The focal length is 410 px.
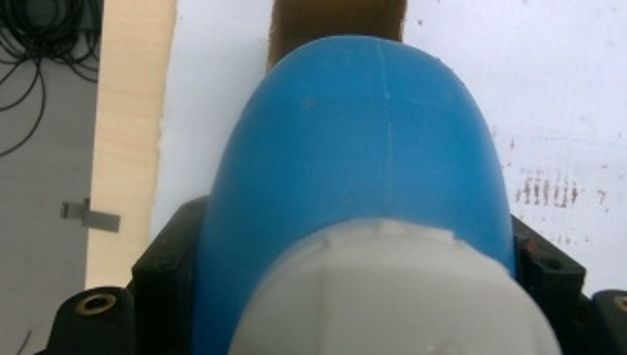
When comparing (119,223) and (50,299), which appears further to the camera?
(50,299)

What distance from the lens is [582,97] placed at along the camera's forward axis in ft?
1.598

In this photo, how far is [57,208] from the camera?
3.660 ft

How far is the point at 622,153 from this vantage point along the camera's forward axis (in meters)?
0.491

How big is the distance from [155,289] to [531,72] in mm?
511

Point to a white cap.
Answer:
(391, 335)

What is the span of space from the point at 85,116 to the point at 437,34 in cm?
99.0

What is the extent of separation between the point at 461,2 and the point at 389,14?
0.594 feet

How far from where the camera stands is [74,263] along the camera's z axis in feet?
3.669

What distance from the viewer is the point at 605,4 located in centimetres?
48.5

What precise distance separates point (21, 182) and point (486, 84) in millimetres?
1202

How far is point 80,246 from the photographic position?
111.7cm

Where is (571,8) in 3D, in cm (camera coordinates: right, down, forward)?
(29.2, -19.1, 48.4)

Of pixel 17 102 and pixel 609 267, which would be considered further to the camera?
pixel 17 102

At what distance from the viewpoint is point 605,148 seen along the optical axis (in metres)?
0.490

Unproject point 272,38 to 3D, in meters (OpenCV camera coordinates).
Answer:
(-0.031, -0.106, 0.318)

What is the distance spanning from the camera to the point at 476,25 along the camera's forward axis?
1.574ft
